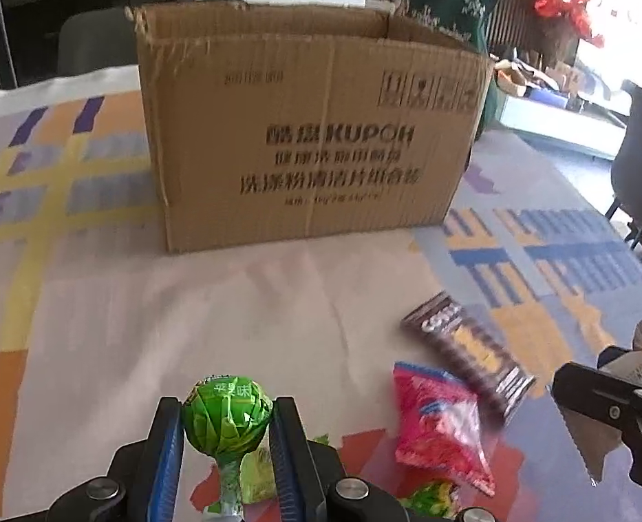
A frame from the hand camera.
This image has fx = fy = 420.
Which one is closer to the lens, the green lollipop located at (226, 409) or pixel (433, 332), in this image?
That's the green lollipop located at (226, 409).
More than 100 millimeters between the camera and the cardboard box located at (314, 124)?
yep
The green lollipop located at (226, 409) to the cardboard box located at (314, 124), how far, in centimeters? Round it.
Around 19 centimeters, point to point.
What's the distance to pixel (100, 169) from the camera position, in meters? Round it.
Depth: 0.36 meters.
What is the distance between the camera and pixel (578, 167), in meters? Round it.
Close to 2.46 meters.
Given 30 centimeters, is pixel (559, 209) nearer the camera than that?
nope
